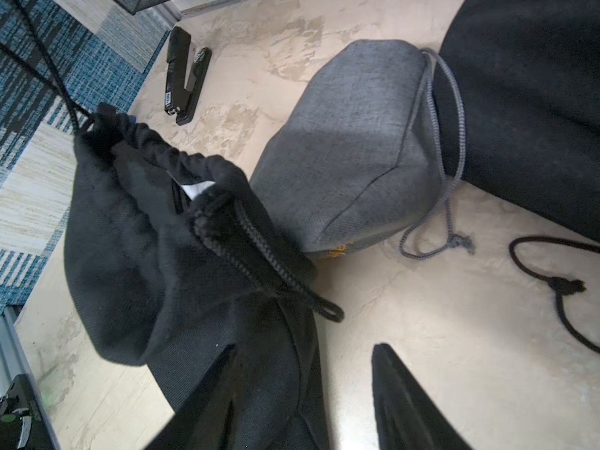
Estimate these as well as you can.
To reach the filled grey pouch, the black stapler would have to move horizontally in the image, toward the right.
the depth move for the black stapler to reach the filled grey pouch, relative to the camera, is closer
